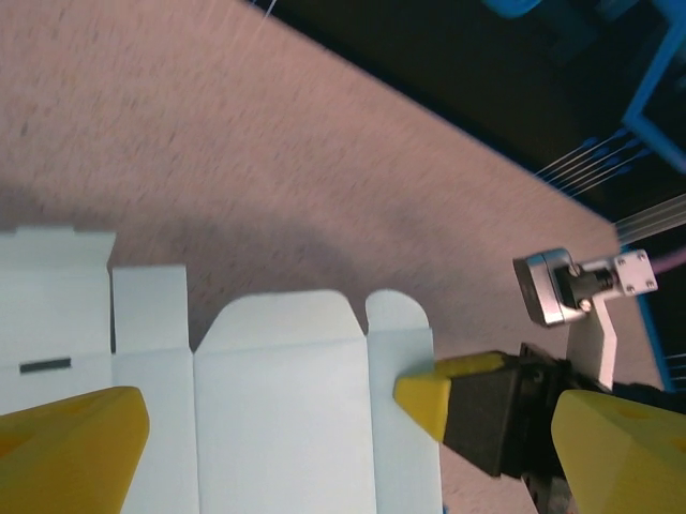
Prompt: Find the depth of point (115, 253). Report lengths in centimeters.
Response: 27.5 centimeters

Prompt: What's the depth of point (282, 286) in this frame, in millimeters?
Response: 340 millimeters

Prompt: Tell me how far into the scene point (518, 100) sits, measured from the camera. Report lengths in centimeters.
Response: 57.6 centimeters

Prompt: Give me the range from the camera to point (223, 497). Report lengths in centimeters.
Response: 21.9 centimeters

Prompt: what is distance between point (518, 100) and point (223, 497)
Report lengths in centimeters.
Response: 58.3 centimeters

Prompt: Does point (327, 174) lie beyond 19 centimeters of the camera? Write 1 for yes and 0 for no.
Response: 1

